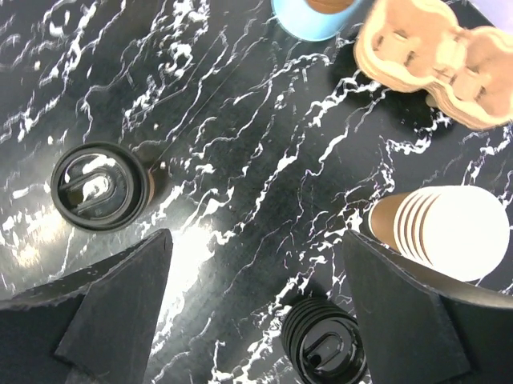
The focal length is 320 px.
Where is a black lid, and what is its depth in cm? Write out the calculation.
Position in the image: (100, 182)
Edges: (100, 142), (100, 231)
Size in pixels = 231 - 142 = 89 px
Physical size ≈ 8.3 cm
Depth = focal length · physical size / size in pixels = 320 · 8.3 / 89 = 29.8 cm
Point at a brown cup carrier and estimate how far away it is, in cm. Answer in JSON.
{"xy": [412, 47], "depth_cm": 40.0}
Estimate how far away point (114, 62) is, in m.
0.383
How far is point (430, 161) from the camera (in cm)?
43.6
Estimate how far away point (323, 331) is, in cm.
35.5
